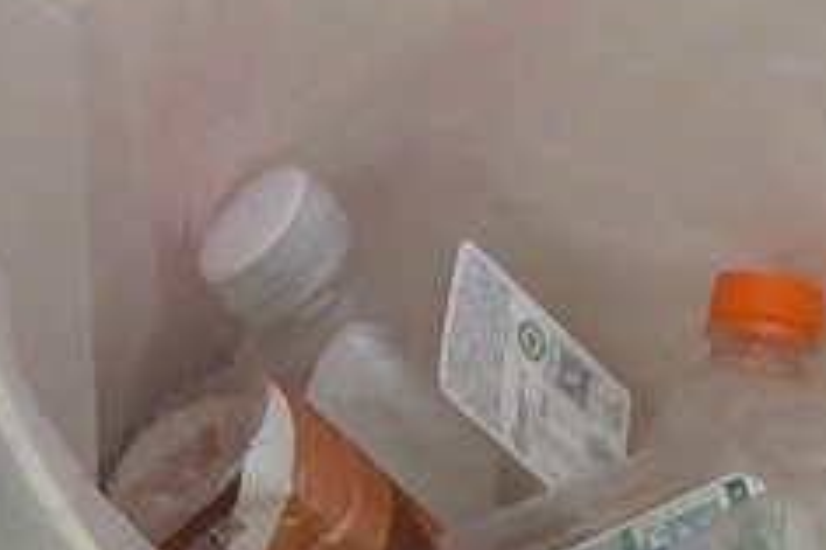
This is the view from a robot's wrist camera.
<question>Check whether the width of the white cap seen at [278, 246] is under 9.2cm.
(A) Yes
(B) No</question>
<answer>A</answer>
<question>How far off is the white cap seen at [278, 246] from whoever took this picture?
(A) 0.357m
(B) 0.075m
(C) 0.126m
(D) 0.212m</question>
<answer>A</answer>
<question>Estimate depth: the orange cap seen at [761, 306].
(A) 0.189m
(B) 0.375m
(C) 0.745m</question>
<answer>B</answer>
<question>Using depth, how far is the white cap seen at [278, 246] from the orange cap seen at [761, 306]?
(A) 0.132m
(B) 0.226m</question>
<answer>A</answer>
